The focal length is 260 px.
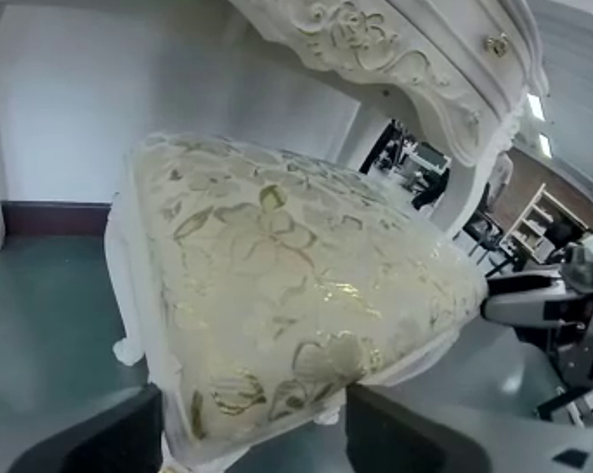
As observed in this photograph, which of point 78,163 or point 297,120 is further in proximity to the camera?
point 297,120

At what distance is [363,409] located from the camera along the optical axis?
0.237 ft

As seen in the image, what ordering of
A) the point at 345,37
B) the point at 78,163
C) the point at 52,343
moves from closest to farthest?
1. the point at 345,37
2. the point at 52,343
3. the point at 78,163

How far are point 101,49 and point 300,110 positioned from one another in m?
0.49

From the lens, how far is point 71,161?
18.39 inches

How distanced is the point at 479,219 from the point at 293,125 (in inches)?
118.71

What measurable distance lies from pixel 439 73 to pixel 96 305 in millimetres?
730

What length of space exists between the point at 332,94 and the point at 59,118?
671 mm

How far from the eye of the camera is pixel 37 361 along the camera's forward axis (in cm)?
31.0

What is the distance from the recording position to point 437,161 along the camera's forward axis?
16.237 feet

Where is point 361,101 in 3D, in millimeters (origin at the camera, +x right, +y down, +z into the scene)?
(174, -352, 655)

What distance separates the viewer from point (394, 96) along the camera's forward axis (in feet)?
2.04

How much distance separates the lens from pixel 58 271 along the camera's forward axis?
47.2cm

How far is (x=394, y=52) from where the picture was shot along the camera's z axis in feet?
0.79

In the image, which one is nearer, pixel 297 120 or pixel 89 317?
pixel 89 317

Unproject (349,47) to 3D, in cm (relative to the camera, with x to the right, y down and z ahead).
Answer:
(5.2, -17.2, 21.7)

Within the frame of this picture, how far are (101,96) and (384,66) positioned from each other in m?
0.53

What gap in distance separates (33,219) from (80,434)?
76.5 centimetres

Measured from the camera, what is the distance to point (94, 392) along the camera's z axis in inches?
13.16

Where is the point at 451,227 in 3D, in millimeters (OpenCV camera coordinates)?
(338, -23, 545)

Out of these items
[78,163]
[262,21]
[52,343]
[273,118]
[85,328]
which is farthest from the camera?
[273,118]

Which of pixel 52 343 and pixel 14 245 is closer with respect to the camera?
pixel 52 343

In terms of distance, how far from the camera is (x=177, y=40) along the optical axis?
0.43 meters
